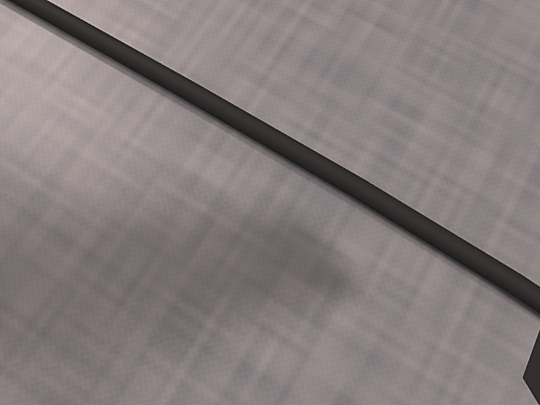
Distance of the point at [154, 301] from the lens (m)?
0.108 m

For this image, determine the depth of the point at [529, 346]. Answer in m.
0.112 m

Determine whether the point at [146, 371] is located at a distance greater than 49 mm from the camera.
yep

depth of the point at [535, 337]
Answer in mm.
112 mm

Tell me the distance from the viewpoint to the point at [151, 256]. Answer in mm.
110 mm

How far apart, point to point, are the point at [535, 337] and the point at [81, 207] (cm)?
11.3 cm

